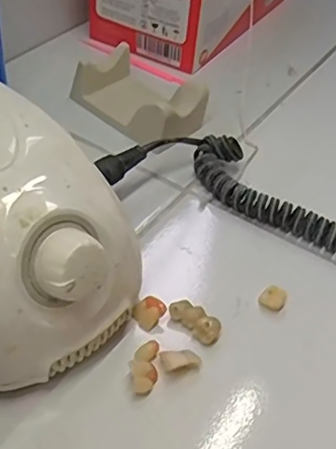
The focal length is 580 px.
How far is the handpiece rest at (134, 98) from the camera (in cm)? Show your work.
Edges: (78, 62), (198, 129)
Actual span ≈ 9.3 cm
Span in pixels = √((198 - 78)² + (129 - 62)²) = 137 px
Distance from the camera = focal length · actual span / span in pixels = 580 · 9.3 / 137 = 39.4 cm
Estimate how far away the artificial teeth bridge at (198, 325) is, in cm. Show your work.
Edges: (171, 302), (218, 338)
Actual span ≈ 2.8 cm
Span in pixels = √((218 - 171)² + (338 - 302)²) = 59 px
Distance from the camera = focal length · actual span / span in pixels = 580 · 2.8 / 59 = 27.5 cm
